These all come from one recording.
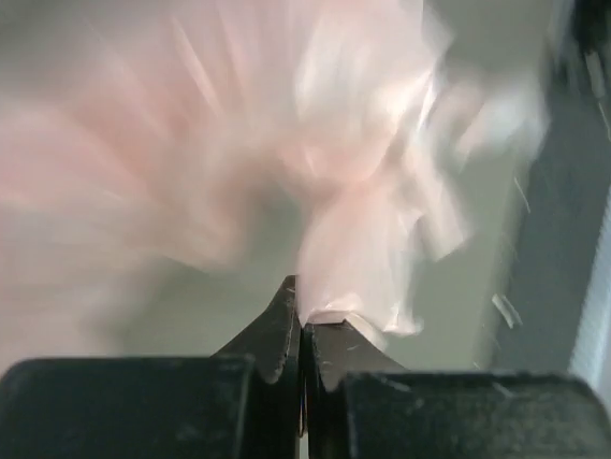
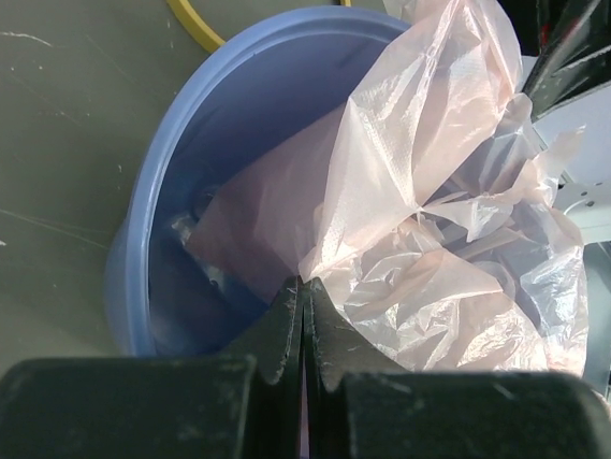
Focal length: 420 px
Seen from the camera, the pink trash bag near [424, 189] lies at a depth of 18 cm.
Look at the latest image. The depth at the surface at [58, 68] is 37 cm.
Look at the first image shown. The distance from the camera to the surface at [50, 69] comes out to 32 cm.
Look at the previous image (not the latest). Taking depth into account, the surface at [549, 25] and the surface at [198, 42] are 35 cm apart.
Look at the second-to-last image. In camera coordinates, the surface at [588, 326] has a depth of 45 cm.
